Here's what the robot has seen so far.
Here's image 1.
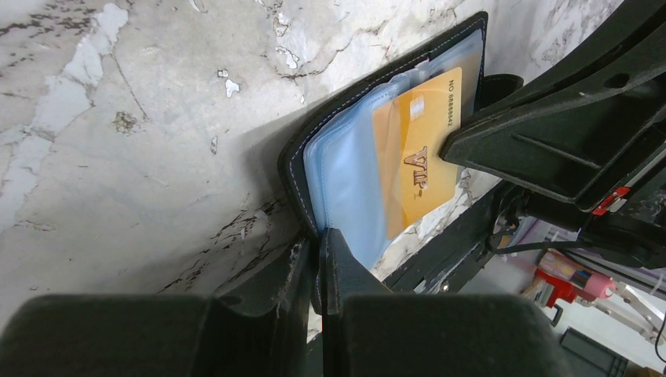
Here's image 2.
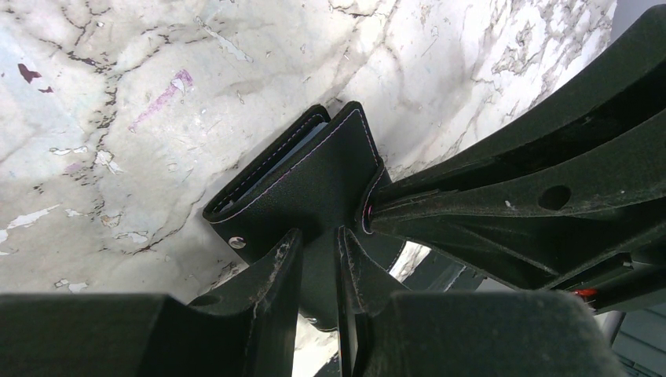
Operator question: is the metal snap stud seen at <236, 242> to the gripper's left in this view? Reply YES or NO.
YES

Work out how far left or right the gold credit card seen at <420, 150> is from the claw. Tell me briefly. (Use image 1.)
It's 5.1 cm to the right.

